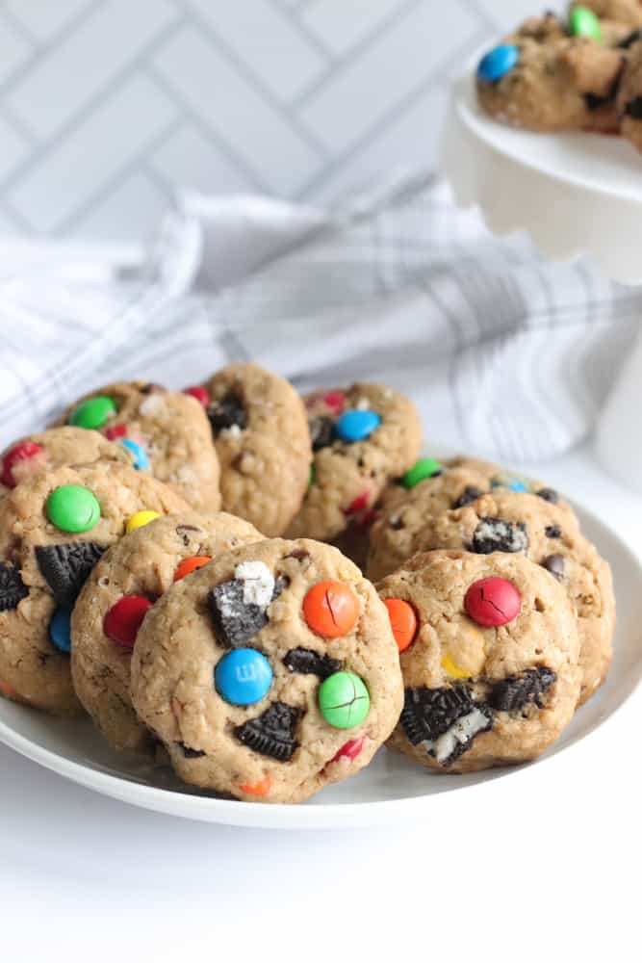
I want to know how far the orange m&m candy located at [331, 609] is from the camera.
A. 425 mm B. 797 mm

A

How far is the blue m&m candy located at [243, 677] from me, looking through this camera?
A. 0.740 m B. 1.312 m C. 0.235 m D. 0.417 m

D

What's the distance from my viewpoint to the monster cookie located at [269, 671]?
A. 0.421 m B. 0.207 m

A

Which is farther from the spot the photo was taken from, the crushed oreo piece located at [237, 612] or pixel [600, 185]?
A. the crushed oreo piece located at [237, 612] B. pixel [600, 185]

B

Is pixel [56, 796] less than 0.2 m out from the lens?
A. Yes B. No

B

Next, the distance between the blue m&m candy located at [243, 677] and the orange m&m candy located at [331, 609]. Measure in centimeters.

2.6 cm.

